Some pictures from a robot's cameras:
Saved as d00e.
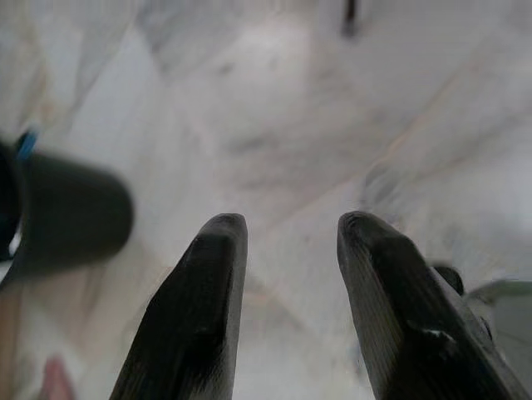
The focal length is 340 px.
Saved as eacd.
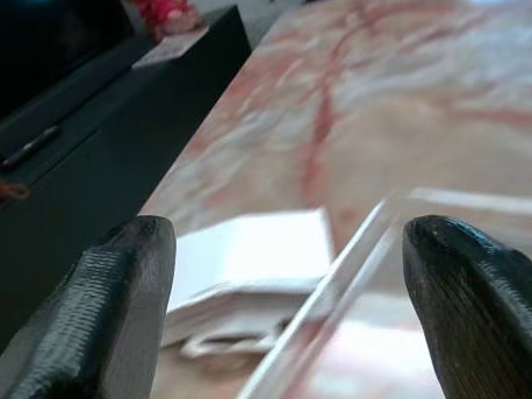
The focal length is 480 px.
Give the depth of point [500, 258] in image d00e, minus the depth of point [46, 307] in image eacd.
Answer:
47.1 cm
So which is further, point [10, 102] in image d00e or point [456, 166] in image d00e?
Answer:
point [10, 102] in image d00e
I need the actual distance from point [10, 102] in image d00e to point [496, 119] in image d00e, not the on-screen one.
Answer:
115.0 cm
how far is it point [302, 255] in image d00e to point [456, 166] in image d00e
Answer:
31.2 cm
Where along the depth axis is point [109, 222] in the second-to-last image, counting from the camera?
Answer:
77.1 cm
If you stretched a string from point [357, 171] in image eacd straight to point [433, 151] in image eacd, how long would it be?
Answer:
5.5 cm
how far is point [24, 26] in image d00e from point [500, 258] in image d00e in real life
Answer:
121.1 cm
